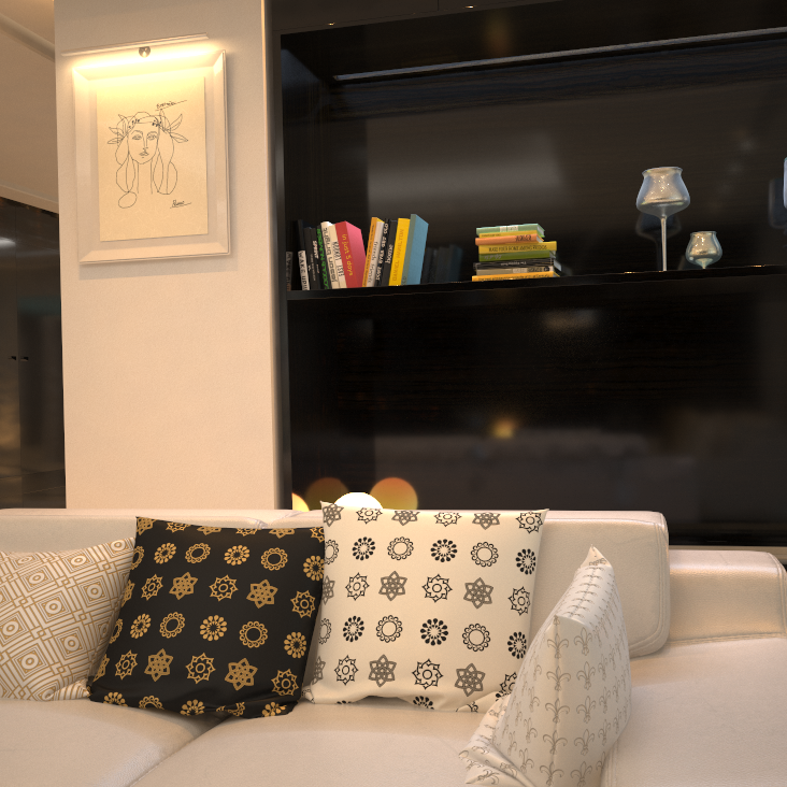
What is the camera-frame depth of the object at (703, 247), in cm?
329.5
